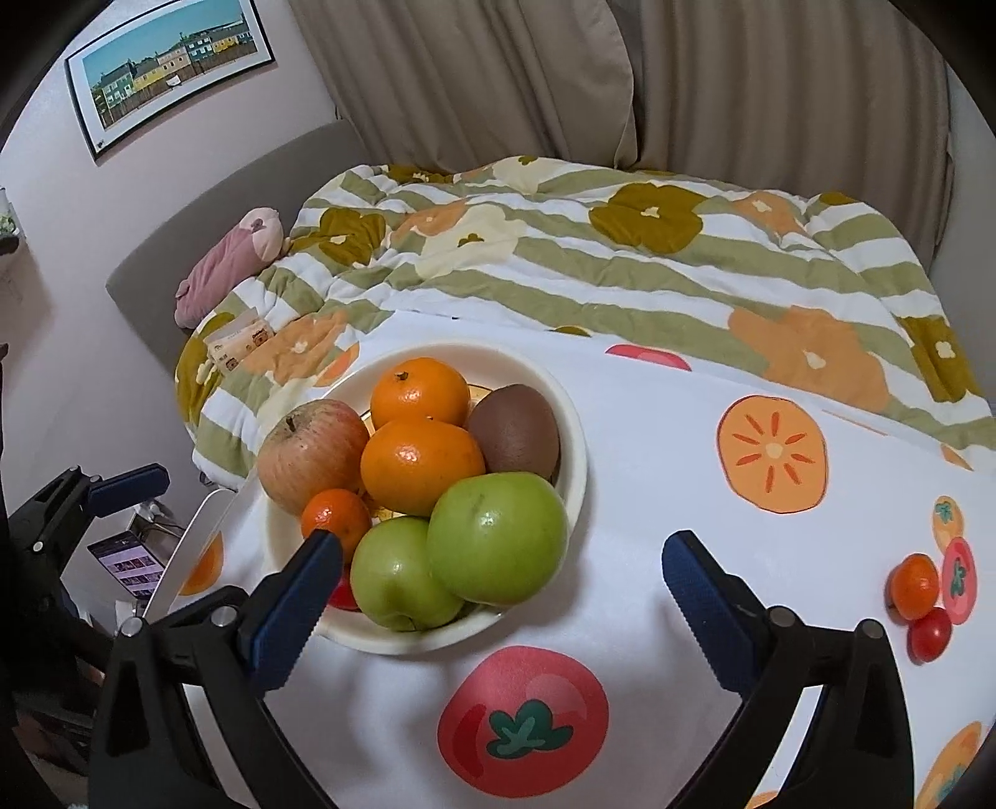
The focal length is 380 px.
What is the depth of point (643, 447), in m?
0.213
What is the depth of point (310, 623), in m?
0.082
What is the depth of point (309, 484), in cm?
17.9
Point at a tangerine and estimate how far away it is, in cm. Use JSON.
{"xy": [423, 386], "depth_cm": 20.7}
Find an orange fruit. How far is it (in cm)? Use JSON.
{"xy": [772, 450], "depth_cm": 18.8}
